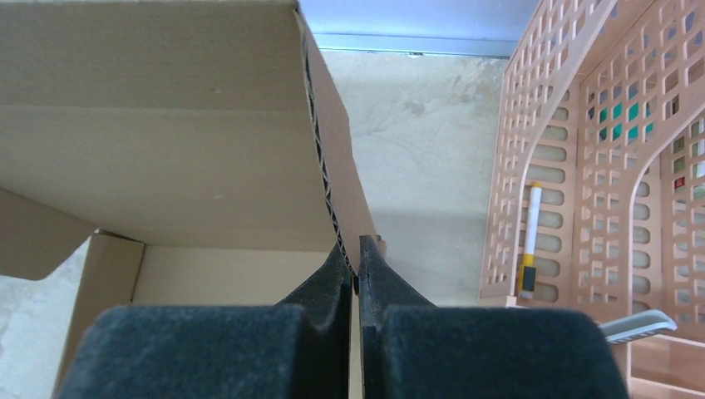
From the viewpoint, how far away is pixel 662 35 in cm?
26.9

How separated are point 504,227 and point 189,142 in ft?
0.851

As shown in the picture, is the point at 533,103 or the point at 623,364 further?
the point at 533,103

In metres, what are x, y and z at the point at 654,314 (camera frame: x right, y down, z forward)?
(0.182, 0.067, 0.219)

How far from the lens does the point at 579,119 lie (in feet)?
1.227

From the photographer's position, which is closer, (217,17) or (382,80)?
(217,17)

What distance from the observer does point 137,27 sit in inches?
3.65

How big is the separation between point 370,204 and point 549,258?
0.179m

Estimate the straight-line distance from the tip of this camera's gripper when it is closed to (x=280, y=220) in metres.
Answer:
0.121

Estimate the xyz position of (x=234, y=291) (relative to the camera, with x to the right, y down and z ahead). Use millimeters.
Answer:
(-123, 84, 354)

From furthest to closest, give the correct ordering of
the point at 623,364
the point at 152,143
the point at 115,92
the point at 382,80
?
1. the point at 382,80
2. the point at 623,364
3. the point at 152,143
4. the point at 115,92

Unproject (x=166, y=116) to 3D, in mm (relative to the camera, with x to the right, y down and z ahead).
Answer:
(-73, -34, 136)

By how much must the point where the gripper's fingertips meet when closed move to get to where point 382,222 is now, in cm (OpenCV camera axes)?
(2.5, 0.2, 21.7)

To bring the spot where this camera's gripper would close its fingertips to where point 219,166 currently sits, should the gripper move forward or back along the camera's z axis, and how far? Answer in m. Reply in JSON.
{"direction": "forward", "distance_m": 0.026}

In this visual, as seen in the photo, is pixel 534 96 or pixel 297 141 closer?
pixel 297 141

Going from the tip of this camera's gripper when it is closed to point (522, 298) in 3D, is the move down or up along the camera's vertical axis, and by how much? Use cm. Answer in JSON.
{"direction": "down", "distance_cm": 6.9}

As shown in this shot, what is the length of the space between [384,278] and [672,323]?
0.227 m

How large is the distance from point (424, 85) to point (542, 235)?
20.4cm

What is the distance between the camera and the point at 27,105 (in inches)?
5.30

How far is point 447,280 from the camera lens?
0.347m

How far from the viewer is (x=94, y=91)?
0.123 meters

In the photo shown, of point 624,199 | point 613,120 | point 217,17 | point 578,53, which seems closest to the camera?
point 217,17

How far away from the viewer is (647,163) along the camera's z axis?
0.258m

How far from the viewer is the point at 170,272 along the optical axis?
14.32 inches

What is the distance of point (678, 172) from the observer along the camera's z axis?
1.094ft

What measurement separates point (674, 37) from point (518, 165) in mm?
135

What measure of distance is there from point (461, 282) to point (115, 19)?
324 mm
